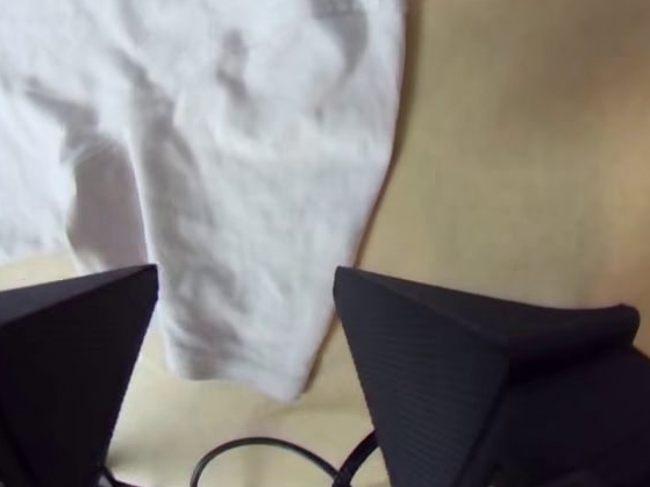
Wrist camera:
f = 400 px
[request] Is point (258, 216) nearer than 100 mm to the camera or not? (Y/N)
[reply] N
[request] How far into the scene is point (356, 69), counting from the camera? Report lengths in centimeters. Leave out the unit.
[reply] 15.8
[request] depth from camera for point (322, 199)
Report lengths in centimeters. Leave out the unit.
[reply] 17.7
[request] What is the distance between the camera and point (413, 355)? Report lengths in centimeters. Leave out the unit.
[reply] 7.9
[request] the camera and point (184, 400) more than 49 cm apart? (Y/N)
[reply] N
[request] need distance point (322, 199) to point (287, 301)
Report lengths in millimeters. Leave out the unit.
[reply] 54
